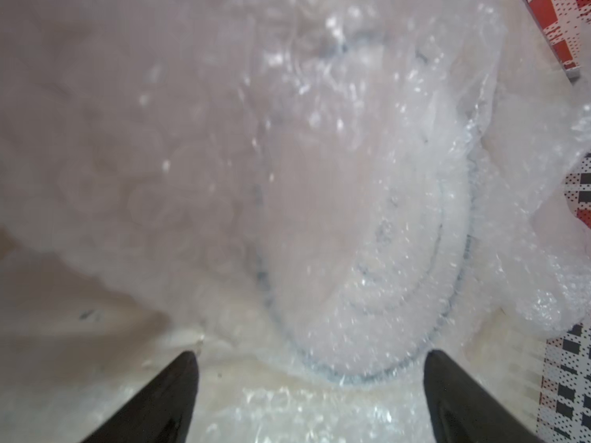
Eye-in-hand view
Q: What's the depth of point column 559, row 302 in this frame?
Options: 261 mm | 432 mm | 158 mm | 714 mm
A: 261 mm
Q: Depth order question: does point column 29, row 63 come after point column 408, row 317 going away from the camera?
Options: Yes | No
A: No
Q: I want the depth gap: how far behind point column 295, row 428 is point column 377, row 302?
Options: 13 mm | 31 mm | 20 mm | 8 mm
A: 31 mm
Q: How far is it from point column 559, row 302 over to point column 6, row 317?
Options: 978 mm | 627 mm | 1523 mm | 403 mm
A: 403 mm
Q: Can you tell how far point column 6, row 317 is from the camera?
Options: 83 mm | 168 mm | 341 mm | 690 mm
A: 83 mm
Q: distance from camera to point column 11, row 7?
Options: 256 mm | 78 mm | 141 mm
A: 78 mm
